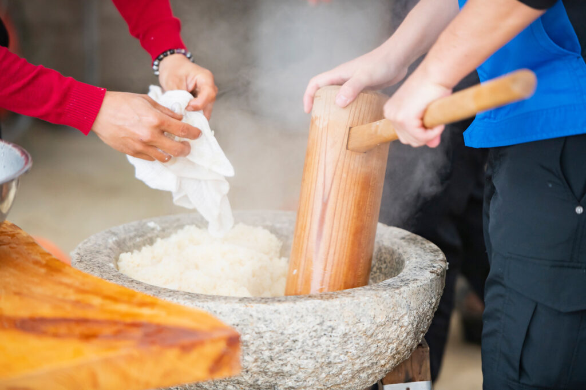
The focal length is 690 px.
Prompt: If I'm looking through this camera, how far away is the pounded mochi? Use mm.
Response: 1098 millimeters.

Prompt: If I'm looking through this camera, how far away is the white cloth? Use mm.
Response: 1095 millimeters.

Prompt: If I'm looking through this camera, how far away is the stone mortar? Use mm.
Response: 845 millimeters.

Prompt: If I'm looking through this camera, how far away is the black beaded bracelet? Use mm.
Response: 1347 millimeters.

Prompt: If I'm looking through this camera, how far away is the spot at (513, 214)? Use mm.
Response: 917 millimeters.

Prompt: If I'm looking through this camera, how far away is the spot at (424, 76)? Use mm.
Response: 834 millimeters.

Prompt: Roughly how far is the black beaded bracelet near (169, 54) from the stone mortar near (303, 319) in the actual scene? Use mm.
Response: 707 millimeters.

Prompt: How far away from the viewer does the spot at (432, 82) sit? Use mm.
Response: 828 millimeters.

